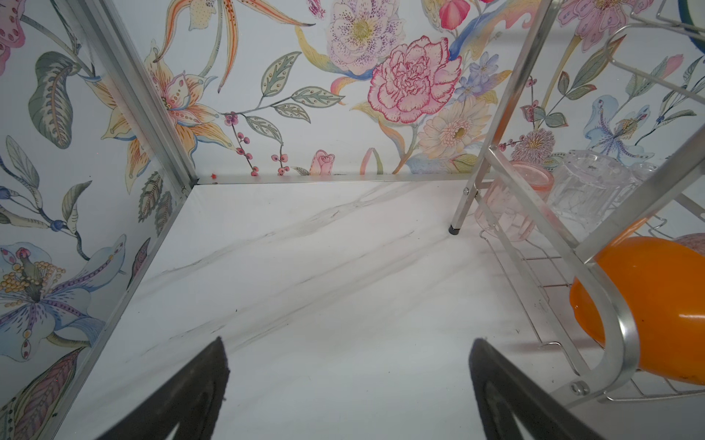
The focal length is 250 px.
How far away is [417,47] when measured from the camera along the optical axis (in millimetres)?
398

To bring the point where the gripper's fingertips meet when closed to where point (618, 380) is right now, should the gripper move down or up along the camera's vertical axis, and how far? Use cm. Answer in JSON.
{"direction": "down", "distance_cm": 5.8}

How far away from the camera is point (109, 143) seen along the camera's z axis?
358mm

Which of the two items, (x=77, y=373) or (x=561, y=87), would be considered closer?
(x=77, y=373)

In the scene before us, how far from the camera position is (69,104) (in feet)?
1.002

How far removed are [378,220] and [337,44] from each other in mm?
269

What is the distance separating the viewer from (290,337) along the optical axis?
296 millimetres

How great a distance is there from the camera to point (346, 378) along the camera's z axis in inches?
10.59

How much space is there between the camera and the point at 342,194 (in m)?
0.468

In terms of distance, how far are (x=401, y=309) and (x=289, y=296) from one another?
14.8cm

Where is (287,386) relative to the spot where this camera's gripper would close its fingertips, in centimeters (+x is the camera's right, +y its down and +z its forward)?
(-6.5, 12.0, 16.9)

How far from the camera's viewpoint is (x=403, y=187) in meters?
0.486

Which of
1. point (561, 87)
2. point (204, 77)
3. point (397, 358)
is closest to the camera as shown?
point (397, 358)

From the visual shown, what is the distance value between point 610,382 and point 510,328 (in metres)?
0.135

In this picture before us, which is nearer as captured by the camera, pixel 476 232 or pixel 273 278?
pixel 273 278

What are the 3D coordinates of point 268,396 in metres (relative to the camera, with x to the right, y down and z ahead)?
(-0.083, 0.178, 0.256)

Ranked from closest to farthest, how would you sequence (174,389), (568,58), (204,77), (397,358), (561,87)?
(174,389)
(397,358)
(204,77)
(568,58)
(561,87)

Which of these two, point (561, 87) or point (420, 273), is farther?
point (561, 87)

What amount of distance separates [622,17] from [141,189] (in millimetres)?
820

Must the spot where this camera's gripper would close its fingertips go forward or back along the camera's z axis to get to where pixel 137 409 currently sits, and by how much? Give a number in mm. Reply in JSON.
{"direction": "back", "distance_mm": 30}

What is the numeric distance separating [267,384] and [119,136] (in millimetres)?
398

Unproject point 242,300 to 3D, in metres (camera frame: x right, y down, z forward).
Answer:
(-0.140, 0.106, 0.325)

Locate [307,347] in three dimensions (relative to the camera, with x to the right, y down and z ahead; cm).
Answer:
(-4.8, 14.6, 28.9)

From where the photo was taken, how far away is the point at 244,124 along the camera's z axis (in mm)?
457

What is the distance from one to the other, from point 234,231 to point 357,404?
29.0 centimetres

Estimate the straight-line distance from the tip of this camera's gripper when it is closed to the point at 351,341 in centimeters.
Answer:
22.0

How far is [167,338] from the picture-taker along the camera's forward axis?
0.953ft
